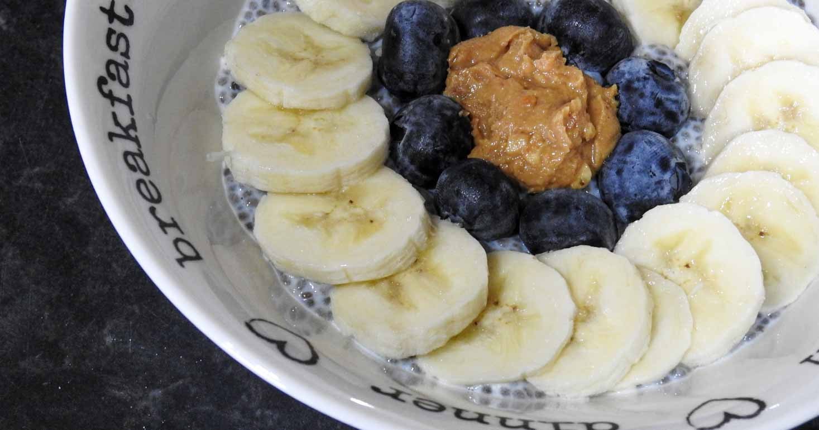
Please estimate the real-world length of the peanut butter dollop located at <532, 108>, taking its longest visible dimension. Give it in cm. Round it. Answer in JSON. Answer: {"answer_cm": 4}
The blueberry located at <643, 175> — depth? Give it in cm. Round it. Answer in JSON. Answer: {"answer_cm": 21}
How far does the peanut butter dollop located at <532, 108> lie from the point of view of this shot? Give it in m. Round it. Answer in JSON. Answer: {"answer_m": 0.22}
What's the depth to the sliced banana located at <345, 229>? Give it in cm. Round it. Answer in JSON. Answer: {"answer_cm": 20}
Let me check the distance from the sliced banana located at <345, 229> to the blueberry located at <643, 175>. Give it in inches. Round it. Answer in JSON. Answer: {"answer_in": 2}
